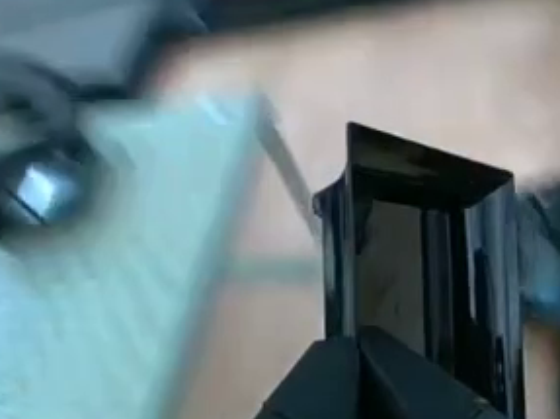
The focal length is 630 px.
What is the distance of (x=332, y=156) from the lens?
43.3 cm

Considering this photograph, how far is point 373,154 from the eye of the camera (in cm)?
11.7

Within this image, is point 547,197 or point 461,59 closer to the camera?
point 547,197

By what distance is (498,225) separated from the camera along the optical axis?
13.2 cm

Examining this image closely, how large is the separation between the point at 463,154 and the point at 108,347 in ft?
0.84

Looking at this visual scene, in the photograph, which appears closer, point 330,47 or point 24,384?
point 24,384

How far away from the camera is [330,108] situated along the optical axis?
1.525ft

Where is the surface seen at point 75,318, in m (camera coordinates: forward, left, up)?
(0.233, 0.076, -0.041)

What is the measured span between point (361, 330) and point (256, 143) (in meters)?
0.17

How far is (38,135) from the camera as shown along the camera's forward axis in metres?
0.28

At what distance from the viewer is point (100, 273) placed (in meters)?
0.24

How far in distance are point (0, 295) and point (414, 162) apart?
202mm

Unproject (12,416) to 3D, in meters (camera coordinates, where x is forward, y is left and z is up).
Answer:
(0.216, 0.093, -0.072)

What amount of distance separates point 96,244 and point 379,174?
0.542 ft

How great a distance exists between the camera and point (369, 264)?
0.390 feet

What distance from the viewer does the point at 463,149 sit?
1.286ft

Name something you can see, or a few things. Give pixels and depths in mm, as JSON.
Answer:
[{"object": "small black square plate", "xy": [424, 273], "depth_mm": 126}]
